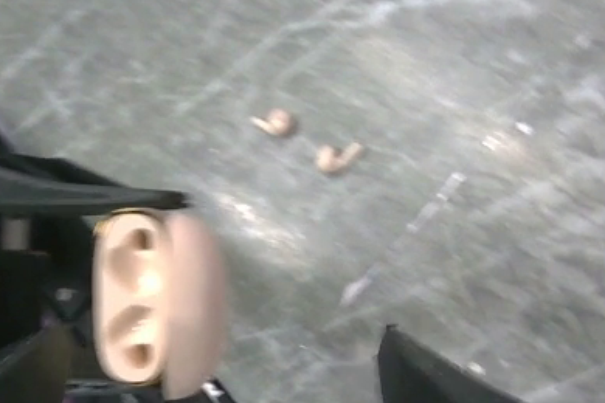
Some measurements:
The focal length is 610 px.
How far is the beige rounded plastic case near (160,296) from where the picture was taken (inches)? 6.9 inches
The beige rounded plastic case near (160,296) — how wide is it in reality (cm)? 3.9 centimetres
